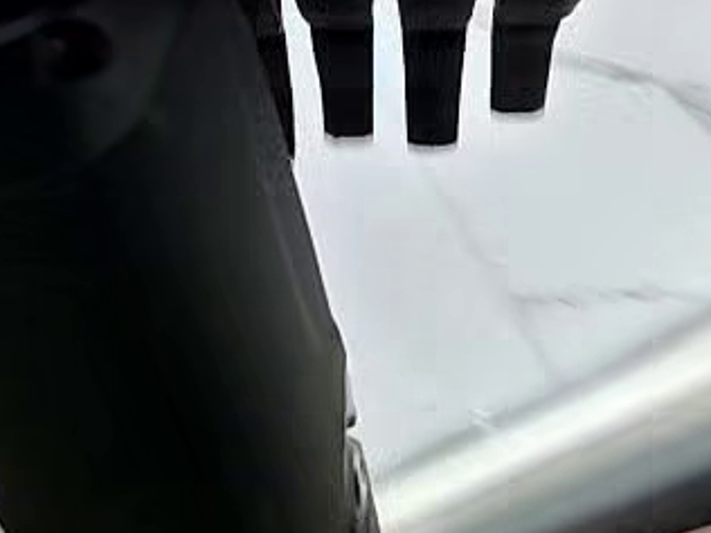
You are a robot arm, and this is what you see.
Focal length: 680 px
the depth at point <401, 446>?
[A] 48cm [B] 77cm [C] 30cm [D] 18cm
[A] 48cm
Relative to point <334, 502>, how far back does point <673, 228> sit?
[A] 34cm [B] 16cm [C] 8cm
[A] 34cm
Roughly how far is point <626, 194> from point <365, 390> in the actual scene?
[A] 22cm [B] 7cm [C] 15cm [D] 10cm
[A] 22cm
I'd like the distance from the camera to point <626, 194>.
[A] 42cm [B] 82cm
[A] 42cm
